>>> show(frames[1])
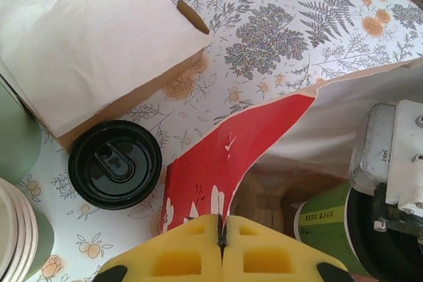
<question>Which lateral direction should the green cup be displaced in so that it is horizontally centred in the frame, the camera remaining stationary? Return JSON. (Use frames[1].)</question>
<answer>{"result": "right"}</answer>
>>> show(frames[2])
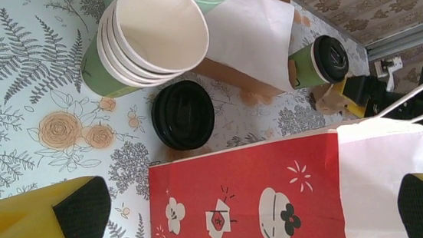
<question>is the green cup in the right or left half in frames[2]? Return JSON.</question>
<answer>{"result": "right"}</answer>
